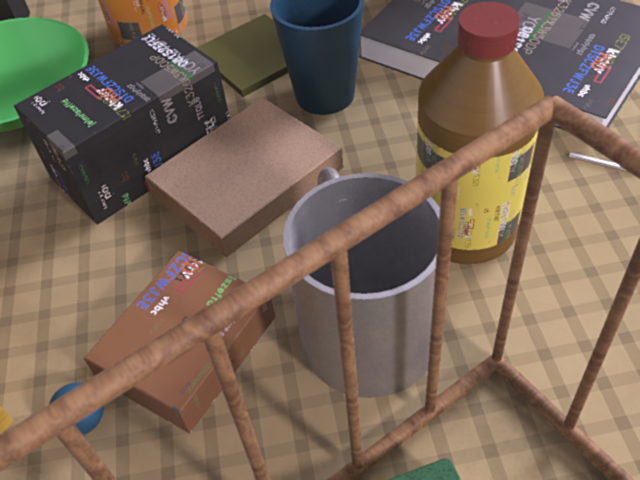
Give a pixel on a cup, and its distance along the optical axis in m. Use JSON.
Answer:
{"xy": [320, 50], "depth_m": 0.512}

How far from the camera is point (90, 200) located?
495 mm

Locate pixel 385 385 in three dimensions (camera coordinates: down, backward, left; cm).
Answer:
(8.0, -40.4, -3.6)

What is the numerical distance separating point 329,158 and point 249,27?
0.19m

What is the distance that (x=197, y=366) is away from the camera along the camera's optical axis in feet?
1.32

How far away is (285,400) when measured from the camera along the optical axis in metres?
0.42

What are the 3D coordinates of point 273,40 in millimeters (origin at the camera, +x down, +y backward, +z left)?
(-169, -621, 39)

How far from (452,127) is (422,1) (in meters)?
0.27

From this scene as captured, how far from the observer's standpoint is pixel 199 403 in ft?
1.32

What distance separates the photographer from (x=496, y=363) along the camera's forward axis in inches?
16.16

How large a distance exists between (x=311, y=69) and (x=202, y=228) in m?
0.14

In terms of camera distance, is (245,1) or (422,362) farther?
(245,1)

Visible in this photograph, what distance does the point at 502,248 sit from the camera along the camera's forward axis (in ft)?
1.52

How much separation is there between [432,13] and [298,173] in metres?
0.20

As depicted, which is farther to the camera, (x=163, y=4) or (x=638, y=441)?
(x=163, y=4)

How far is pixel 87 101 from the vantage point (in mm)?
487

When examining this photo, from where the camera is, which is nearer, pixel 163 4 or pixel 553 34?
pixel 553 34

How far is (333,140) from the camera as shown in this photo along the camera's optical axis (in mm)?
548
